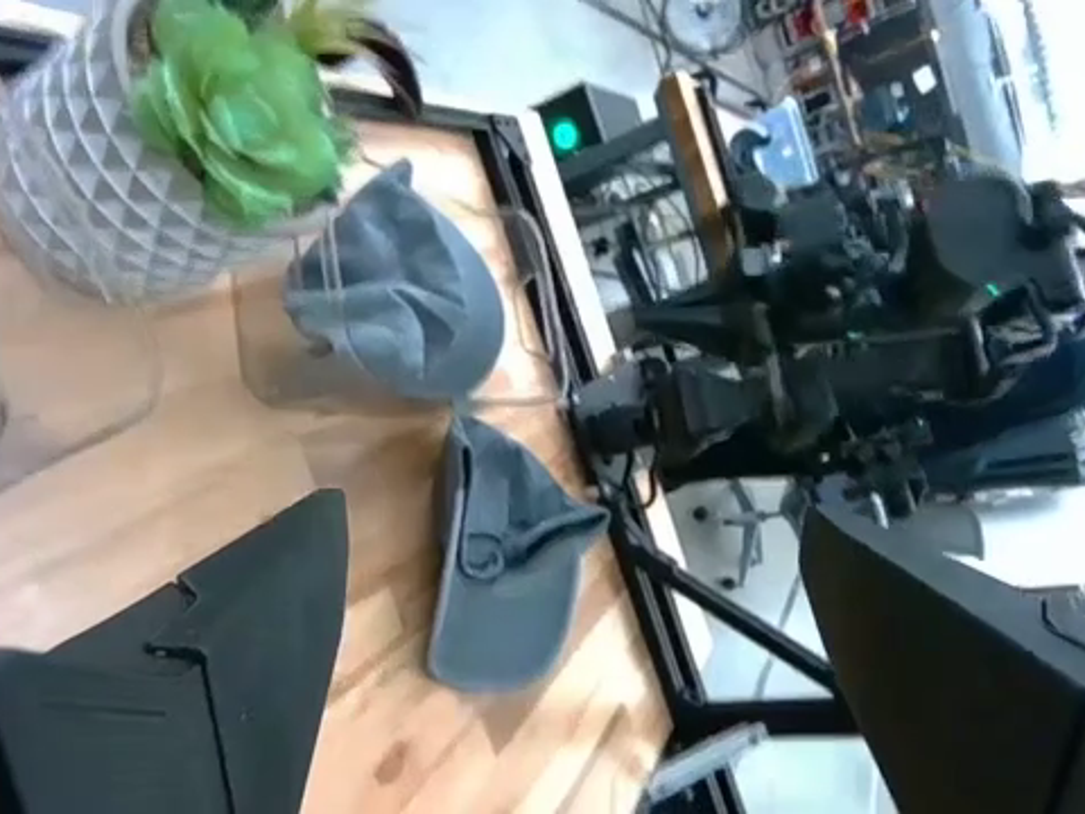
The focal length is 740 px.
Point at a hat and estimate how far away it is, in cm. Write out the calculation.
Position in the image: (516, 530)
Opposite edges: (510, 691), (526, 450)
Size in the image = sqrt((526 - 510)^2 + (691 - 450)^2) = 242 px
True size: about 21.5 cm
Distance = focal length * true size / size in the image = 740 * 21.5 / 242 = 65.7 cm
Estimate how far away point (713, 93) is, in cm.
189.3
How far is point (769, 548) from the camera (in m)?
3.669
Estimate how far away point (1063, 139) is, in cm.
438.0
